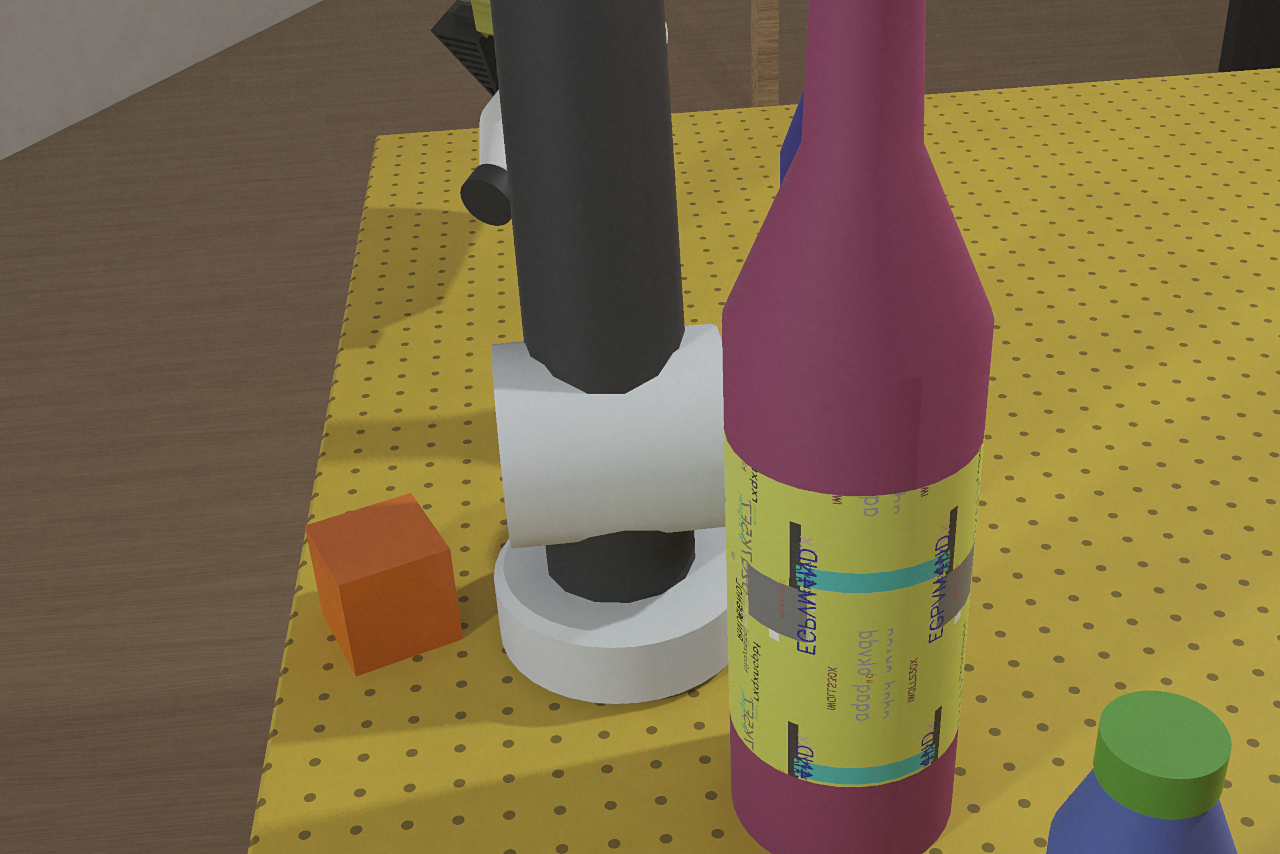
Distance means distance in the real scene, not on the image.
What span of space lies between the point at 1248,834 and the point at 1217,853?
15.4 cm

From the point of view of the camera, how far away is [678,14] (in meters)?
4.403

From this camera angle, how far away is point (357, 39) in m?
4.341

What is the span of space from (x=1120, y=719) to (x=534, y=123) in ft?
0.865

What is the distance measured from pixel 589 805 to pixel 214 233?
113.62 inches

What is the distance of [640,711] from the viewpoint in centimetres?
55.8

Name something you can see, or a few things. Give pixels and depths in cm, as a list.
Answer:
- cube (384, 583): 56.8 cm

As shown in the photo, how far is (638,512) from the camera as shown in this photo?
1.736ft

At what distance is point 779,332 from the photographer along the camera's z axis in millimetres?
397

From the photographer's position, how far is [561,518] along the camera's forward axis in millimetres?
527

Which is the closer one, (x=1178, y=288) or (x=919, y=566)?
(x=919, y=566)

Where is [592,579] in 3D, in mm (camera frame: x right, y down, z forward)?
(-18, 56, 554)

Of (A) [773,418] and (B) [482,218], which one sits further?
(B) [482,218]

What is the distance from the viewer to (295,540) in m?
2.233

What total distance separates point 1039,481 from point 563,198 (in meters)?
0.288

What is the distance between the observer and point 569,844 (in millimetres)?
505

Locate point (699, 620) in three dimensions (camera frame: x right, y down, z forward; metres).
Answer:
(0.022, 0.071, 0.551)
